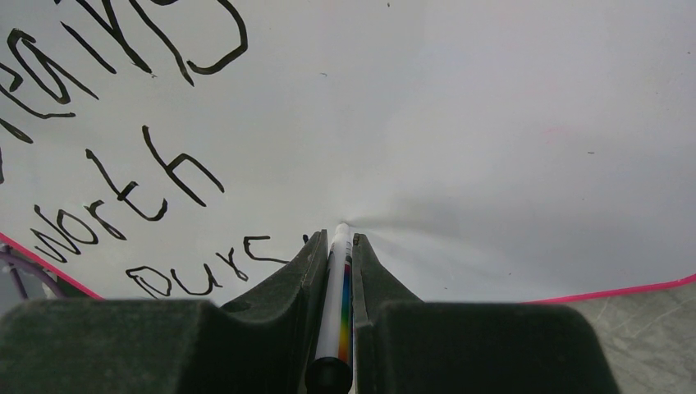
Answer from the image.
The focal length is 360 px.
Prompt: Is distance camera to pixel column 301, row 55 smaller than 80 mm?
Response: no

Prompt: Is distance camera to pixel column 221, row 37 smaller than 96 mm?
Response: no

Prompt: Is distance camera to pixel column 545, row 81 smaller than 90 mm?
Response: no

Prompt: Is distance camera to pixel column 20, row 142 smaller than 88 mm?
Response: no

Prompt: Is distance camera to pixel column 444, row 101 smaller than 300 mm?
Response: yes

